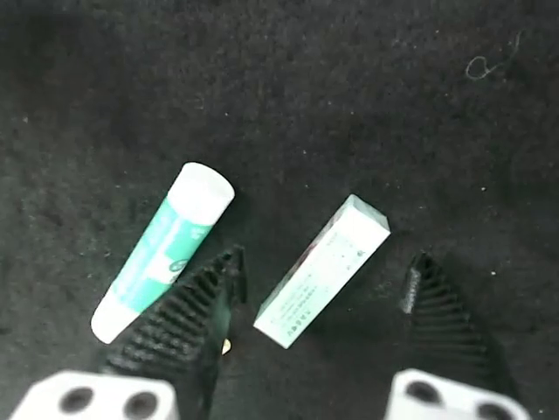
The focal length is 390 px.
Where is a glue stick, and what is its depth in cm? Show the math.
Pixel: (162, 249)
Edge pixels: (137, 243), (181, 270)
Size in pixels = sqrt((181 - 137)^2 + (270 - 243)^2) = 52 px
True size: about 2.0 cm
Distance = focal length * true size / size in pixels = 390 * 2.0 / 52 = 15.0 cm
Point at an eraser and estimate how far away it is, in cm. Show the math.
Pixel: (322, 270)
Edge pixels: (268, 336), (374, 208)
Size in pixels = sqrt((374 - 268)^2 + (336 - 208)^2) = 166 px
True size: about 6.3 cm
Distance = focal length * true size / size in pixels = 390 * 6.3 / 166 = 14.8 cm
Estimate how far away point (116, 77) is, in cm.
14.5
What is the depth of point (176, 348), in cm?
9.0
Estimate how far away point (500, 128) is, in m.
0.126
